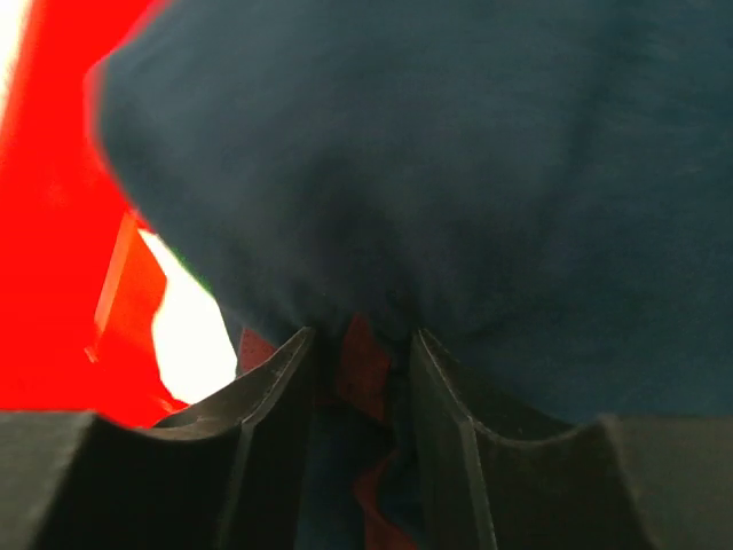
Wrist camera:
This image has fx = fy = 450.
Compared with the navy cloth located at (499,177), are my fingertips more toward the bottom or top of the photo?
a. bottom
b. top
a
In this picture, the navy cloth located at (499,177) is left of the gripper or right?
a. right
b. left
a
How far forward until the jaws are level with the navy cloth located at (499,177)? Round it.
1 in
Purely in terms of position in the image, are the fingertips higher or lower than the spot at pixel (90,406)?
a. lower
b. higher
b
